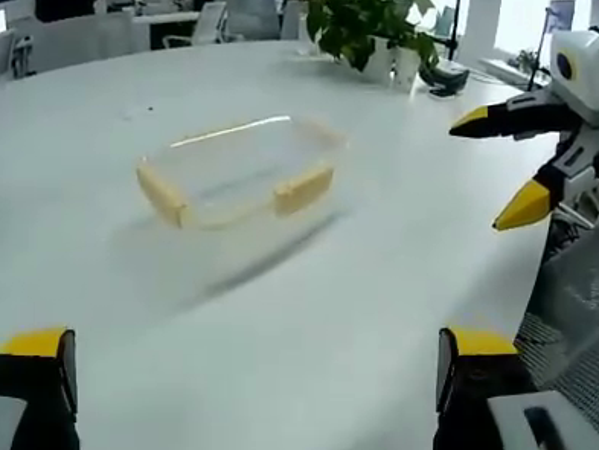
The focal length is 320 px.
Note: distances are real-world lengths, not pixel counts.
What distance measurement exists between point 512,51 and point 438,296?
18.578 ft

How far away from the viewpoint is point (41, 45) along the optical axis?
0.828 metres

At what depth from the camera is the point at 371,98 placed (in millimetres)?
664

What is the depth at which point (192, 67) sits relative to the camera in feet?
2.408

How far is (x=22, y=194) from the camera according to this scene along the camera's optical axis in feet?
0.886

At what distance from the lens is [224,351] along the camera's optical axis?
0.196m

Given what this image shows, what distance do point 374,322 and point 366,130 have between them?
36.6 cm

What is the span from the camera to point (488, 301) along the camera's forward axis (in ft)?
0.824

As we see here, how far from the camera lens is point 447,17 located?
2.019 metres

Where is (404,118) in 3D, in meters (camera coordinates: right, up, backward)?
(0.212, 0.205, -0.592)

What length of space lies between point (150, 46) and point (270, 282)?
118.50 inches

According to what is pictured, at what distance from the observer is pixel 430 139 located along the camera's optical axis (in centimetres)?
52.3

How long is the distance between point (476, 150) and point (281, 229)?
1.413 ft

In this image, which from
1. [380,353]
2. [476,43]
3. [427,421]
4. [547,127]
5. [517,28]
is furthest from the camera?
[476,43]

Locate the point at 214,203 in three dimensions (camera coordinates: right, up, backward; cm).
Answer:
(-8.3, 2.0, -30.9)

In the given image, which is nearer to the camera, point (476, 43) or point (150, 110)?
point (150, 110)

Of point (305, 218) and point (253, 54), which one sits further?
point (253, 54)

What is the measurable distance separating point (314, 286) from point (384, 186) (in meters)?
0.181

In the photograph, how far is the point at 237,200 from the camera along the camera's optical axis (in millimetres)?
315

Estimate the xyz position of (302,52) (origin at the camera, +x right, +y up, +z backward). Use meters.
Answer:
(0.018, 0.583, -0.991)

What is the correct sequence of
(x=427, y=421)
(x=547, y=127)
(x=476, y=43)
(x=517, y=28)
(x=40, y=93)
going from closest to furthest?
1. (x=427, y=421)
2. (x=547, y=127)
3. (x=40, y=93)
4. (x=517, y=28)
5. (x=476, y=43)

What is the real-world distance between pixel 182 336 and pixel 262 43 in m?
1.230

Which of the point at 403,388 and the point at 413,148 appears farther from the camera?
the point at 413,148
